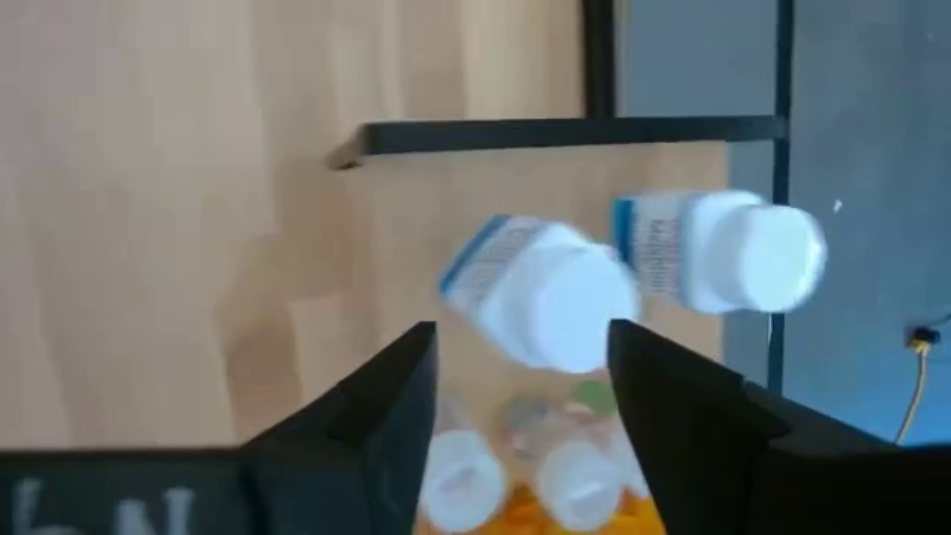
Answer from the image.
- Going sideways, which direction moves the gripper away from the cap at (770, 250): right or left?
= left
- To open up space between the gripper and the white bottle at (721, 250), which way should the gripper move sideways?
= left
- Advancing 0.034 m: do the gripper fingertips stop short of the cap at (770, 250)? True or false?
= true
